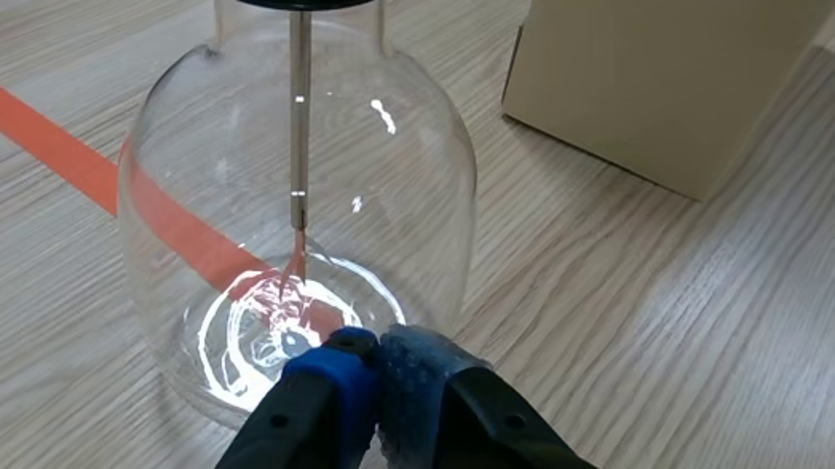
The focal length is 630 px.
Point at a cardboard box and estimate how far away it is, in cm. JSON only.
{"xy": [660, 45], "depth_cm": 22.6}
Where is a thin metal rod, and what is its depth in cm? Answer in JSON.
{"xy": [300, 19], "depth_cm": 11.1}
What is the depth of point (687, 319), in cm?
21.5
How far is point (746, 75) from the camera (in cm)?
21.4
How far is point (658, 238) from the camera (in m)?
0.24
